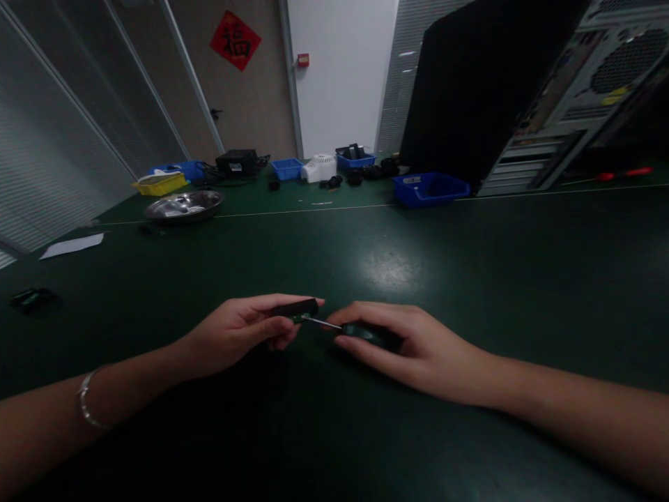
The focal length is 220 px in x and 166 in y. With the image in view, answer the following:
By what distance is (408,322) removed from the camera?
0.611ft

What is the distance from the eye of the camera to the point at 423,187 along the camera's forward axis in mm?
576

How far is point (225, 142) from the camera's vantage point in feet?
8.099

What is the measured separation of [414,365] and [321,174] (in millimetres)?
679

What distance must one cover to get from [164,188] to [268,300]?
0.771 meters

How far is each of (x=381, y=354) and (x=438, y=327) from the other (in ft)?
0.174

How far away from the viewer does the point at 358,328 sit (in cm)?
20.6

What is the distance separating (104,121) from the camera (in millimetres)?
1395

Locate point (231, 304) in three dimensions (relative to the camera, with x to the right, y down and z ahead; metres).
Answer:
(-0.098, 0.068, 0.194)

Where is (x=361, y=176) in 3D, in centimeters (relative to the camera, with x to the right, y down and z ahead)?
(8.2, -31.1, 68.4)

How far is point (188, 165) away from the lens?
0.794 metres

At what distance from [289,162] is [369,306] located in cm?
82.1

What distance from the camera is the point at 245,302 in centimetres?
19.9

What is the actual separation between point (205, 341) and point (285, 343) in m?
0.072

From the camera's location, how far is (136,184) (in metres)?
0.611

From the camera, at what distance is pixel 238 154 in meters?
0.757

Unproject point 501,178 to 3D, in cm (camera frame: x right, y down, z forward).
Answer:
(36.2, -21.3, 53.9)
